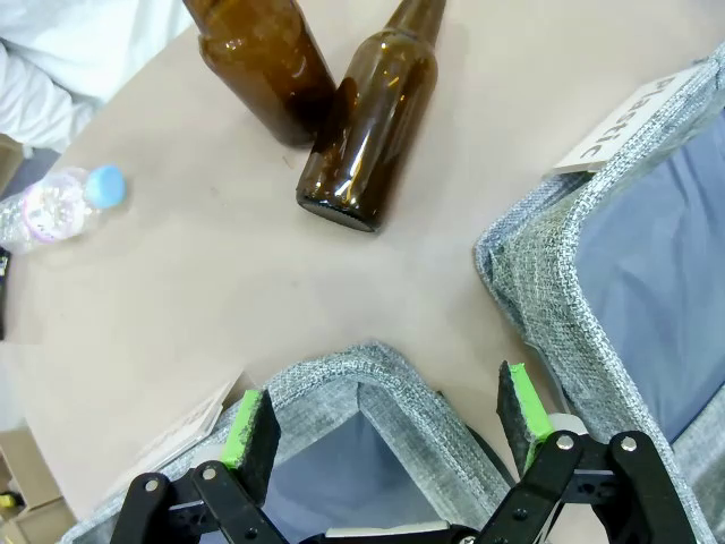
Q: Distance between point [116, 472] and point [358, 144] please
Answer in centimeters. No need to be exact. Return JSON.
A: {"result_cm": 32}
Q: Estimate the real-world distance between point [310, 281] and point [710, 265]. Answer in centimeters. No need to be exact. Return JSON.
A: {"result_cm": 28}
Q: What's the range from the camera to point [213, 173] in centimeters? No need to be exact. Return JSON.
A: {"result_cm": 28}
